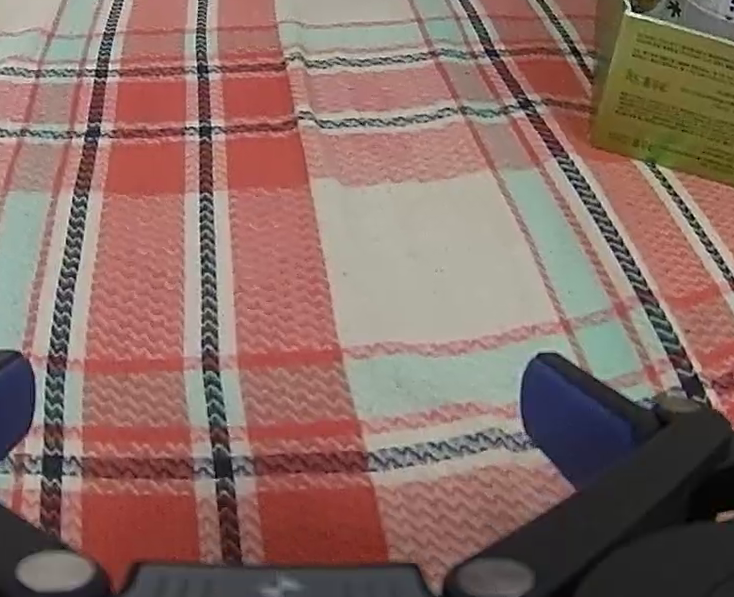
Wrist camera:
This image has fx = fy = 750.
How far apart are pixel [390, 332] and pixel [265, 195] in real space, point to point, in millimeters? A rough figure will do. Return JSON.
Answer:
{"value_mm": 80}
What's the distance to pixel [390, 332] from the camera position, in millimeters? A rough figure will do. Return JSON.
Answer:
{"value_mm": 246}
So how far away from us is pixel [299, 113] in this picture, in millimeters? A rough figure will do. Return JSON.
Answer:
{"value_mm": 313}
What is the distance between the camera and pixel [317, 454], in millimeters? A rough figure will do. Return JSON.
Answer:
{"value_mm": 215}
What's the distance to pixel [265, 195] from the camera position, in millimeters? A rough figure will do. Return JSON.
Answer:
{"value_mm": 286}
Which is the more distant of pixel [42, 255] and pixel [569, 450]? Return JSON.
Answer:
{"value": "pixel [42, 255]"}
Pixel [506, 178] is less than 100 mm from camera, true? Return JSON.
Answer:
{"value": false}
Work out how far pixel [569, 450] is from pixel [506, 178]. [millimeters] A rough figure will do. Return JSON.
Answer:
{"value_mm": 195}
